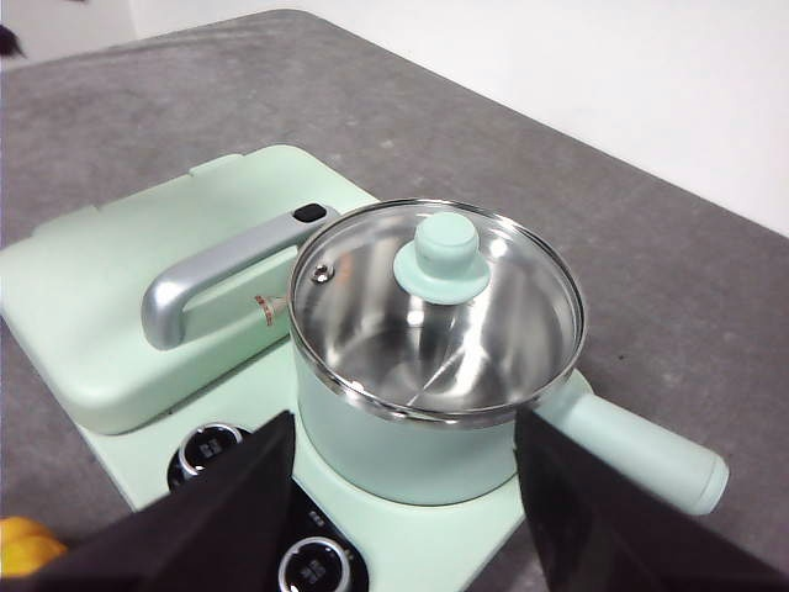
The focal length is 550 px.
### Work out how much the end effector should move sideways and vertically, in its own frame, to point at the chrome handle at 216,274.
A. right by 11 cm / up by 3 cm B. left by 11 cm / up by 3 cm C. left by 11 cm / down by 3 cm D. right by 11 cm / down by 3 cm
C. left by 11 cm / down by 3 cm

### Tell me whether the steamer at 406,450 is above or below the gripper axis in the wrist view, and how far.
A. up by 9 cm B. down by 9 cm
B. down by 9 cm

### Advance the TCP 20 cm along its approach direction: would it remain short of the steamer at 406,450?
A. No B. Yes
A. No

